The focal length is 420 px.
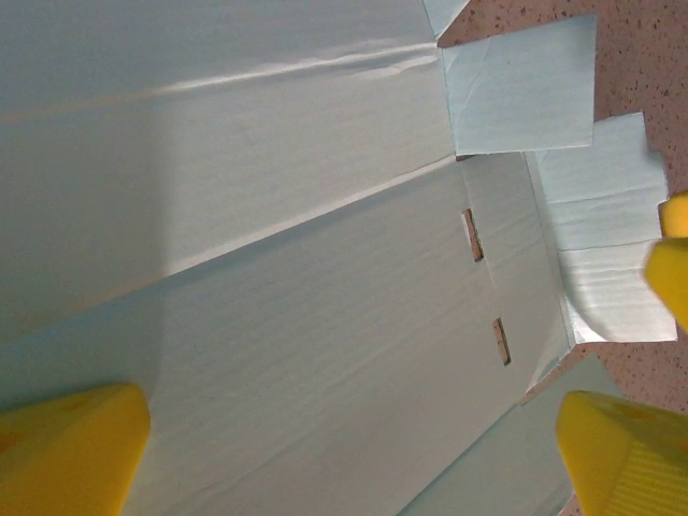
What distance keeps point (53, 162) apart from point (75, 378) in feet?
0.153

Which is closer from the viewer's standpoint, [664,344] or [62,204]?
[62,204]

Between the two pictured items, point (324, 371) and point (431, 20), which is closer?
point (324, 371)

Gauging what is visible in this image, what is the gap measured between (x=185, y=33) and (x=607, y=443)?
127 millimetres

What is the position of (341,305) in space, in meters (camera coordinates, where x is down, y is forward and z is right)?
(0.015, 0.126, -0.001)

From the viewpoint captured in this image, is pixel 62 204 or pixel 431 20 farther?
pixel 431 20

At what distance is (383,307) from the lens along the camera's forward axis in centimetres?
13.5

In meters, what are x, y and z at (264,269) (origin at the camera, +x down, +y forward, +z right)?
(0.003, 0.113, -0.021)

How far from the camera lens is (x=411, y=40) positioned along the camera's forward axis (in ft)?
0.463

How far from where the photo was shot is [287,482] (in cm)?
11.7

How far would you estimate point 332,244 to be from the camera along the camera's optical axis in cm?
12.4

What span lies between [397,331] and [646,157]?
110 millimetres

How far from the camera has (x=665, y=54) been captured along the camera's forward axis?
0.819 feet

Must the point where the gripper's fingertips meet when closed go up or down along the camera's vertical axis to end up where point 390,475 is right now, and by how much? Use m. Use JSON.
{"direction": "down", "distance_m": 0.037}

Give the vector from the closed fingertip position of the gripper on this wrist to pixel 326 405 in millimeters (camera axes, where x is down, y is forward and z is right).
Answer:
(10, 30, -6)

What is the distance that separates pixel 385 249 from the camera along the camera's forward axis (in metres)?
0.135

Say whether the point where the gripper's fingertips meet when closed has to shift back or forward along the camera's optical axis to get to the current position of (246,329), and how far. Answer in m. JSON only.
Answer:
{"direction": "forward", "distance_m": 0.017}

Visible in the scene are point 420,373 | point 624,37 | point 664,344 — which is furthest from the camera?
point 664,344

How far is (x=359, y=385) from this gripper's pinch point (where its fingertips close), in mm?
37

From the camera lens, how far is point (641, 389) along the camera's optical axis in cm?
23.2

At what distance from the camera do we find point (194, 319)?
0.338 ft

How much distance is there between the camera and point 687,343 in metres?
0.264

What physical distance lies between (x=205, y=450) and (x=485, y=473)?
0.364 feet

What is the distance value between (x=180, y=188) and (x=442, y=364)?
0.104m

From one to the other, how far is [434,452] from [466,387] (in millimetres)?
26

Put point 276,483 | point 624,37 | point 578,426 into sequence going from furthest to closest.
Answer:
point 624,37 → point 276,483 → point 578,426

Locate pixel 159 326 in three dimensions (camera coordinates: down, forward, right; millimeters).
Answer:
(16, 99, -44)
